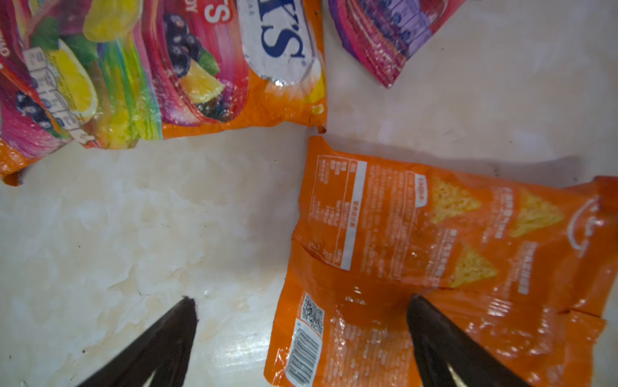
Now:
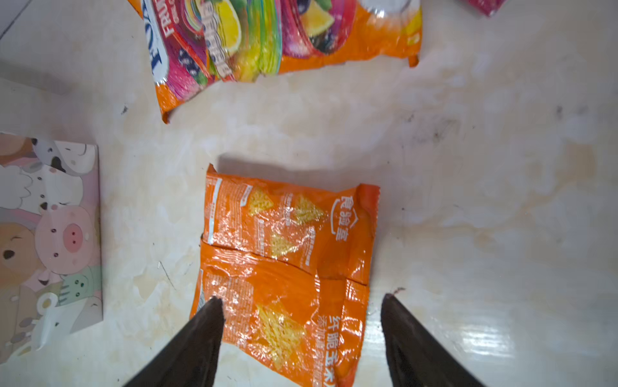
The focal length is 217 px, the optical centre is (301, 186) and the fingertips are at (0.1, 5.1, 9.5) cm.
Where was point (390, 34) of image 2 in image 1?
[293, 102]
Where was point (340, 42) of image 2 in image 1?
[236, 110]
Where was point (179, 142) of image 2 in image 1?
[39, 211]
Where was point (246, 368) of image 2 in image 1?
out of view
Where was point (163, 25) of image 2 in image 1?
out of view
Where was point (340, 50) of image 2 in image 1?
[237, 118]
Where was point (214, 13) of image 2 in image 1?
[49, 64]
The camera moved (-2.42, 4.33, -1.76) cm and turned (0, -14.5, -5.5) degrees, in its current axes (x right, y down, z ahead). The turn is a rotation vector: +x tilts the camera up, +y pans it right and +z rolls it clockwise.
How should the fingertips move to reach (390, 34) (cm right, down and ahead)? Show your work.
In image 1: (293, 102)
Lens distortion: small
With the camera's turn undone = (293, 102) rotated by (0, 14.5, 5.5) degrees = (357, 102)
Shift in y = 102 - 34 = 68 px
Pixels from centre = 102 - 186 = -84 px
Depth = (focal length * move down - pixels from centre * move ahead) / shift = (217 * 4.33 - (-84) * (-1.76)) / 68 = (939.61 - 147.84) / 68 = 791.77 / 68 = 11.6 cm
Right of the camera ≈ 4.8 cm
Down from the camera ≈ -7.6 cm
Offset = (right, down, depth) - fingertips = (4.8, -7.6, 11.6) - (0.1, 5.1, 9.5) = (4.7, -12.7, 2.1) cm
Would the fingertips close on that exact spot? no
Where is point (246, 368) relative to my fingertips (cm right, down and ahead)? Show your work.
In image 1: out of view, so can't triangulate
Depth ≈ 18.0 cm
Right of the camera ≈ -4.5 cm
Down from the camera ≈ 14.1 cm
Offset = (right, down, depth) - fingertips = (-4.5, 14.1, 18.0) - (0.1, 5.1, 9.5) = (-4.6, 9.0, 8.5) cm
Would the fingertips close on that exact spot? no
